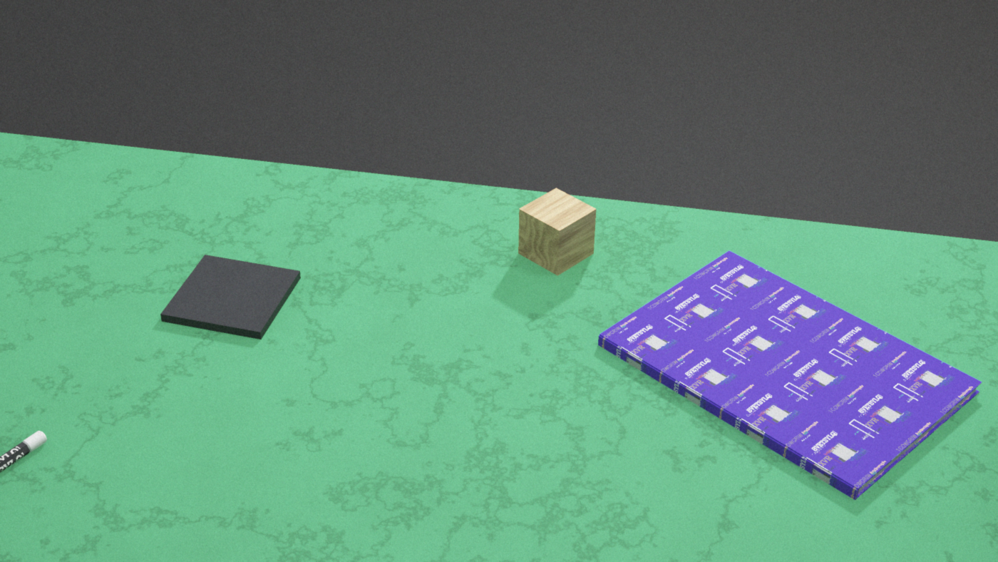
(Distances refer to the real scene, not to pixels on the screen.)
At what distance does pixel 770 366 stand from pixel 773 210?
4.529 ft

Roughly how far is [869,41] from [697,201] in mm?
677

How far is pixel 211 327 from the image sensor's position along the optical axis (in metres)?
1.05

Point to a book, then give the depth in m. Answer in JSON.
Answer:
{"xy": [792, 371], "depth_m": 1.006}

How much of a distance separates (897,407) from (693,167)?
1.51 m

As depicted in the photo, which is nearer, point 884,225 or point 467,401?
point 467,401

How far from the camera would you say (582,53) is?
9.107 ft

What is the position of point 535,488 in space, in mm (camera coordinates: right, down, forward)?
(23, 128, 926)

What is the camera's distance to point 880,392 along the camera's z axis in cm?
98.8

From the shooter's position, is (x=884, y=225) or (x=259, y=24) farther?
(x=259, y=24)

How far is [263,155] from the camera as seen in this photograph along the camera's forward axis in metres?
2.48

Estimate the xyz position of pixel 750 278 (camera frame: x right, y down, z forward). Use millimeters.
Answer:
(183, -2, 1090)

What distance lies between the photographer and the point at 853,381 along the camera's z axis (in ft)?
3.27

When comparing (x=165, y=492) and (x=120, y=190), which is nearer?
(x=165, y=492)

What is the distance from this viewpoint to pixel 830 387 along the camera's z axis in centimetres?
99.2

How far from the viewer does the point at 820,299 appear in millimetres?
1070

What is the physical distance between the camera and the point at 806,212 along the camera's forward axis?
2352 mm

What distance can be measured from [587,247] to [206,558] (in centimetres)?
38.7
